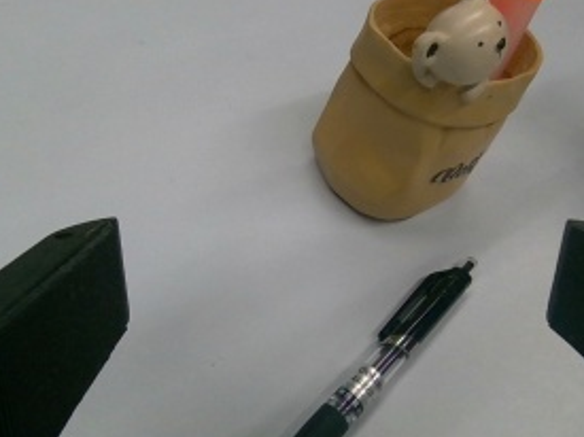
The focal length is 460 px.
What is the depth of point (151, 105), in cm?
23.9
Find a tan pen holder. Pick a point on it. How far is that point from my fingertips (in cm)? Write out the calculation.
Where the fingertips would meet: at (349, 259), depth ≈ 11.2 cm
Tan pen holder: at (402, 141), depth ≈ 18.3 cm
Forward = object depth - fingertip depth = 18.3 - 11.2 = 7.1 cm
Right of the fingertips ≈ 2.8 cm
Down from the fingertips ≈ -4.3 cm
Distance = √(forward² + right² + down²) = √(7.1² + 2.8² + (-4.3)²) = 8.8 cm
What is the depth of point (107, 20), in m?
0.276
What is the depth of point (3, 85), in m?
0.228
